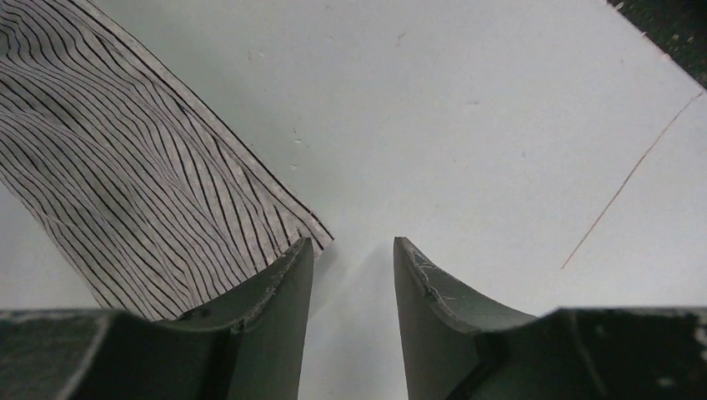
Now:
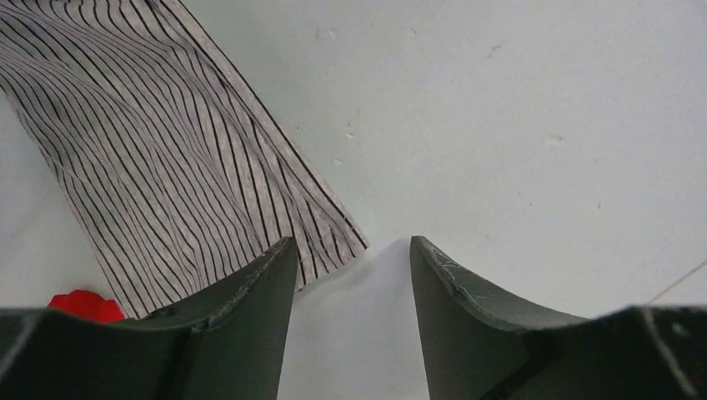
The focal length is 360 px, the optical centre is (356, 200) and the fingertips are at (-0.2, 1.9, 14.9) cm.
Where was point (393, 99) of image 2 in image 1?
[327, 100]
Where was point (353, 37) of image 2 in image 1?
[281, 53]
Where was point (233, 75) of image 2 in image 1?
[194, 100]
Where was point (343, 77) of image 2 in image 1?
[280, 90]
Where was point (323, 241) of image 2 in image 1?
[290, 241]
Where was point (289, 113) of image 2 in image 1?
[247, 128]
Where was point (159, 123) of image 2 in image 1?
[131, 159]
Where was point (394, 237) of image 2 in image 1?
[359, 225]
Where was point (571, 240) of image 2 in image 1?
[508, 192]
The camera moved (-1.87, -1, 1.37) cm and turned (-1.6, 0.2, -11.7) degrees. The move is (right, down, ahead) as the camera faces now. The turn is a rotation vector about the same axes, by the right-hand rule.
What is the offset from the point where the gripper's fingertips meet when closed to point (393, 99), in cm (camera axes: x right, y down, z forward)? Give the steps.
Match in image 1: (327, 100)
Lens distortion: small
With the camera's turn undone = (327, 100) rotated by (1.6, -0.2, 11.7) degrees = (348, 85)
Parallax in x = 348 − 393 = -45 px
Pixels from centre = 348 − 356 = -8 px
Depth = (focal length × move right − pixels from centre × move ahead) / parallax = (360 × (-1.87) − (-8) × 1.37) / (-45) = (-673.2 − (-10.96)) / (-45) = -662.24 / (-45) = 14.7 cm
Right of the camera = (x − centre x) × depth / focal length = (393 − 356) × 14.7 / 360 = 1.5 cm
Down from the camera = (y − centre y) × depth / focal length = (99 − 200) × 14.7 / 360 = -4.1 cm
From the fingertips = (right, down, depth) − fingertips = (1.5, -4.1, 14.7) − (-0.2, 1.9, 14.9) = (1.7, -6.0, -0.2) cm
Between the fingers? no
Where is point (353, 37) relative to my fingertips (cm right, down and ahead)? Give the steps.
Match in image 1: (281, 53)
Lens distortion: small
With the camera's turn undone = (281, 53) rotated by (1.6, -0.2, 11.7) degrees = (312, 29)
Parallax in x = 312 − 353 = -41 px
Pixels from centre = 312 − 356 = -44 px
Depth = (focal length × move right − pixels from centre × move ahead) / parallax = (360 × (-1.87) − (-44) × 1.37) / (-41) = (-673.2 − (-60.28)) / (-41) = -612.92 / (-41) = 14.9 cm
Right of the camera = (x − centre x) × depth / focal length = (353 − 356) × 14.9 / 360 = -0.1 cm
Down from the camera = (y − centre y) × depth / focal length = (37 − 200) × 14.9 / 360 = -6.7 cm
From the fingertips = (right, down, depth) − fingertips = (-0.1, -6.7, 14.9) − (-0.2, 1.9, 14.9) = (0.1, -8.6, 0.0) cm
Between the fingers? no
